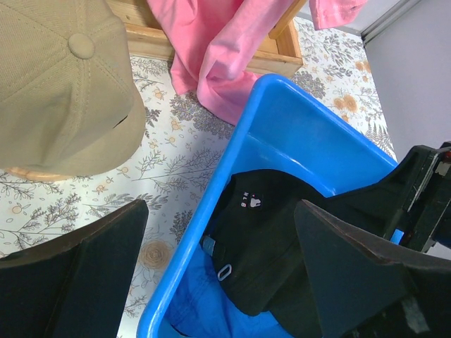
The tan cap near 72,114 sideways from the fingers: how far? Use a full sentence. To line the gripper up with the tan cap near 72,114, it needs to move 4.3 inches left.
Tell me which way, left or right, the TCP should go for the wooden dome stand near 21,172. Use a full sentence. With respect to the fingers, the wooden dome stand near 21,172 is located on the left.
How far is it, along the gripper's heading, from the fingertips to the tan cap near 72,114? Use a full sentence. The approach-axis offset between the TCP and the tan cap near 72,114 is 3.2 inches.
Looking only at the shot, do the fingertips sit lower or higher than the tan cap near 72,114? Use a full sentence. In the shot, the fingertips appear lower than the tan cap near 72,114.
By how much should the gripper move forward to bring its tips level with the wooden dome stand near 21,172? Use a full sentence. The along-axis distance from the fingertips to the wooden dome stand near 21,172 works out to 4.9 inches.
